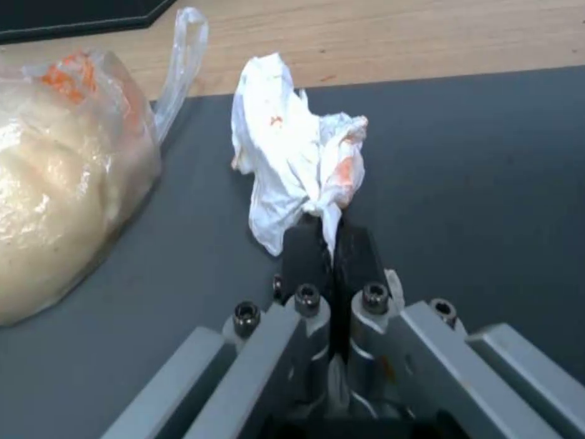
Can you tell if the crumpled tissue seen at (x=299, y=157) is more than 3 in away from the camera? Yes
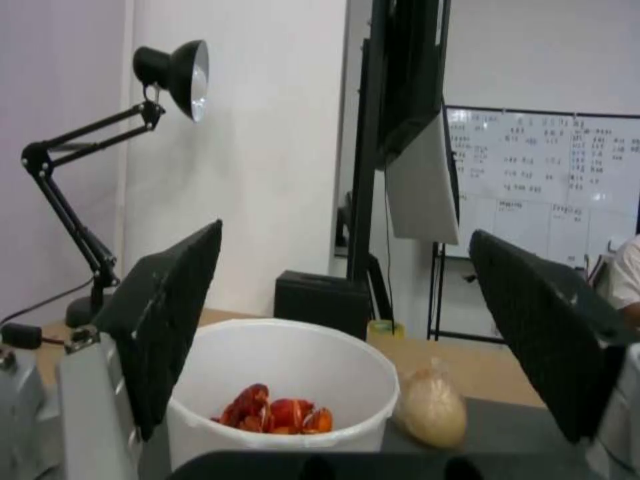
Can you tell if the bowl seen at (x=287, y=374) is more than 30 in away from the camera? No
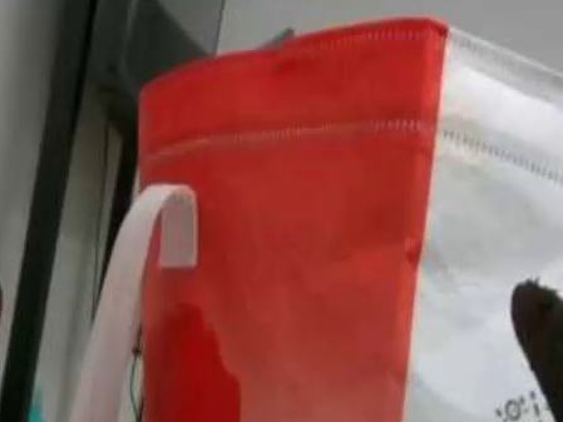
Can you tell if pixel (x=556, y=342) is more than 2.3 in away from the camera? Yes
